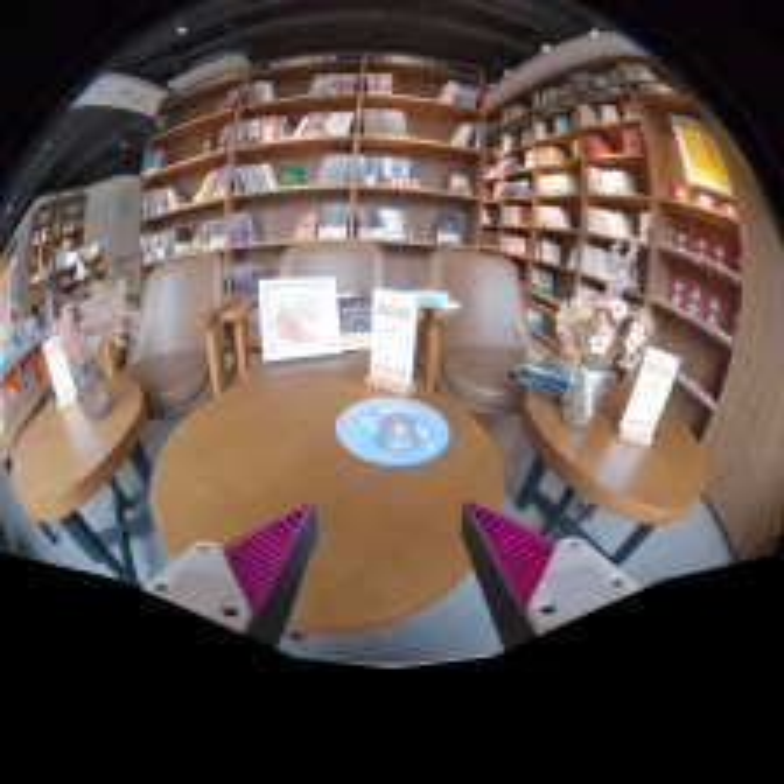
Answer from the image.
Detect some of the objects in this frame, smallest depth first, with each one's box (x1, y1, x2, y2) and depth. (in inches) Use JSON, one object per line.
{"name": "round wooden side table", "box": [150, 371, 504, 634], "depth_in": 13.2}
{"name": "white sign stand", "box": [620, 346, 679, 444], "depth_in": 19.5}
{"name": "round blue placemat", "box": [336, 399, 452, 466], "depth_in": 20.0}
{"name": "glass vase", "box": [560, 360, 606, 430], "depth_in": 22.0}
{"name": "white sign stand", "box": [368, 287, 416, 396], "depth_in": 24.2}
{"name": "brown leather chair", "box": [122, 256, 234, 420], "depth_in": 39.2}
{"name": "white framed picture", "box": [259, 276, 343, 360], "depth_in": 40.2}
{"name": "brown leather chair", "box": [276, 238, 385, 294], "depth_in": 45.9}
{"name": "brown leather chair", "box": [430, 248, 532, 413], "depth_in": 50.3}
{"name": "book", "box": [280, 168, 304, 186], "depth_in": 66.8}
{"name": "book", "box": [294, 210, 318, 238], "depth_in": 75.7}
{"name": "book", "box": [438, 214, 462, 245], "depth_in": 77.0}

